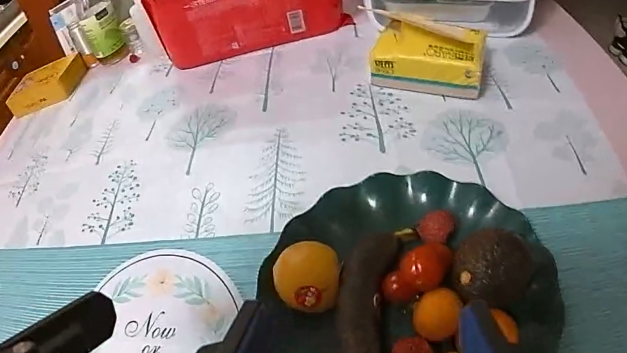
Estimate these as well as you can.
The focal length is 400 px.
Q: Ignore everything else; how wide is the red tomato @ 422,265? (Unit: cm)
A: 3.3 centimetres
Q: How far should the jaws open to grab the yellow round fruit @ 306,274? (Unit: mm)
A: 48 millimetres
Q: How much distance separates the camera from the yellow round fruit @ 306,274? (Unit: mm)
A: 278 millimetres
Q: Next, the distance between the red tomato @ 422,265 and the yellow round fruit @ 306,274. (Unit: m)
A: 0.082 metres
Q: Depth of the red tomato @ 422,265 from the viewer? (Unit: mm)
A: 270 millimetres
